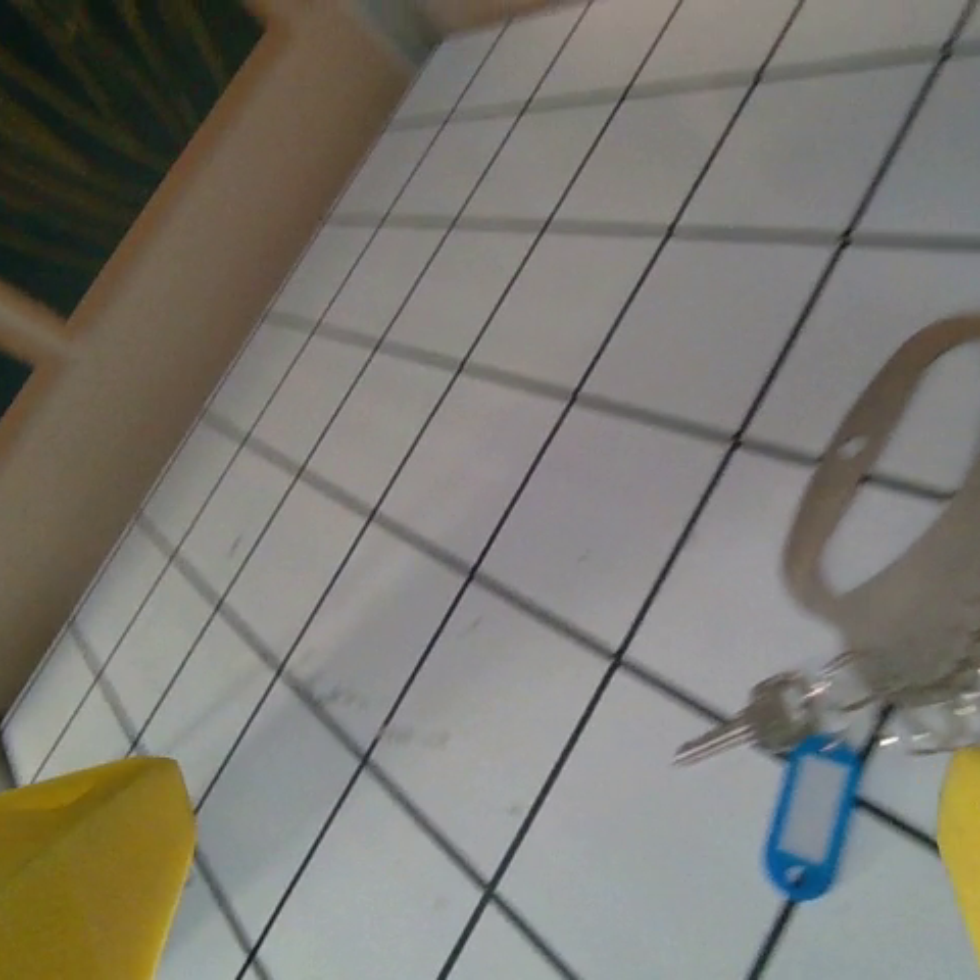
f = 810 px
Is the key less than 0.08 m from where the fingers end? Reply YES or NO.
NO.

